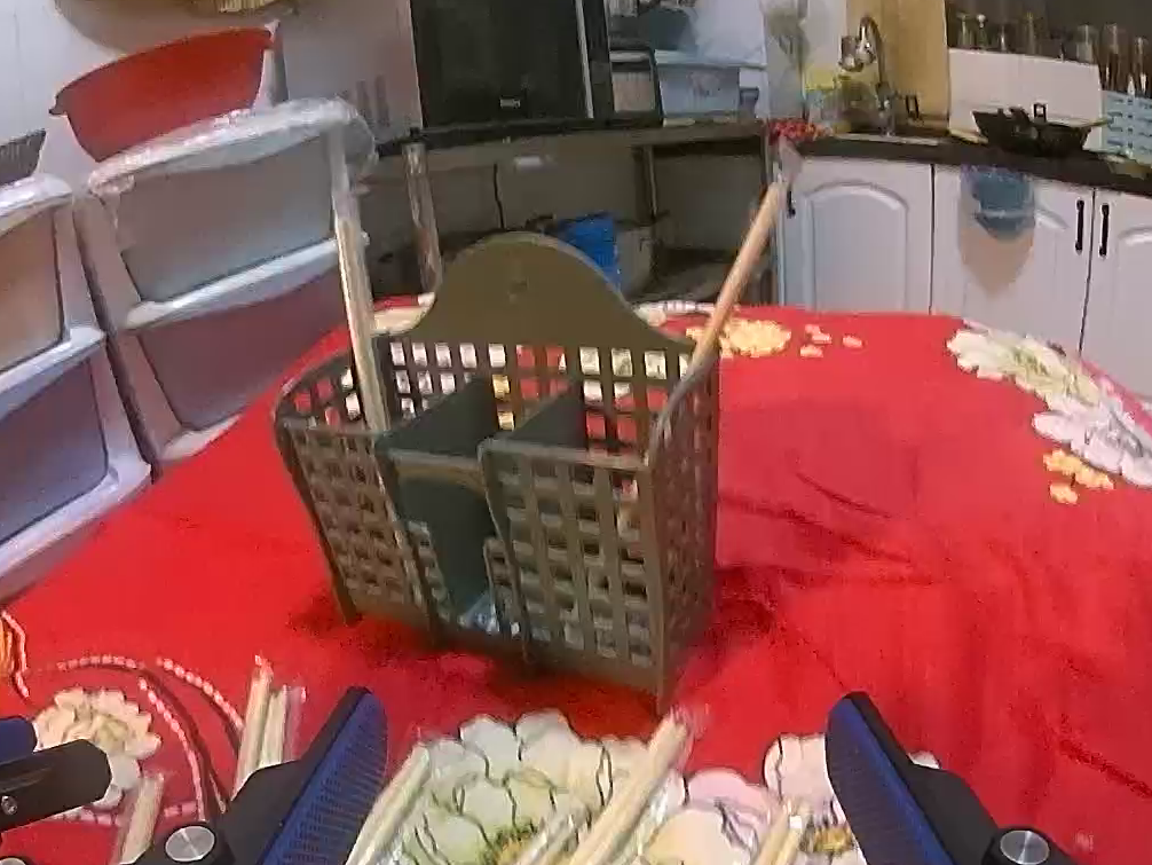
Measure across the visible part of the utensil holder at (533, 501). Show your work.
True span: about 17.5 cm
Opposite edges: (455, 645), (566, 247)
Apparent span = sqrt((566 - 455)^2 + (645 - 247)^2) = 413 px
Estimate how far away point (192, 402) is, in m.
0.708
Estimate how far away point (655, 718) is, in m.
0.262
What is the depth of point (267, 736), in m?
0.261
